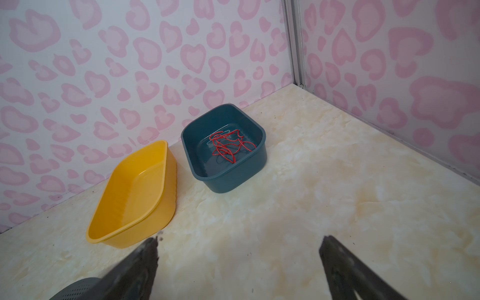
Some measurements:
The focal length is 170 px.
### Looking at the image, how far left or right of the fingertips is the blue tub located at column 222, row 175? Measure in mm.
25 millimetres left

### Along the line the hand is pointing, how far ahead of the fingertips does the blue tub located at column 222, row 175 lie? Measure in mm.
185 millimetres

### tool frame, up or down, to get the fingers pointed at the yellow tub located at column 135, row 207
down

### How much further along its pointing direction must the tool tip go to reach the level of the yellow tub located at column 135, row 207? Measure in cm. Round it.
25 centimetres

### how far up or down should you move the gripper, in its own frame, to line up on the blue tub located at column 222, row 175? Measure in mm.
82 millimetres down

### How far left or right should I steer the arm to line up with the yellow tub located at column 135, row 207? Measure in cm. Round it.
25 centimetres left

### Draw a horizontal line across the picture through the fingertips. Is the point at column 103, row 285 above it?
no

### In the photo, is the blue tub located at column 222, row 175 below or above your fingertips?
above

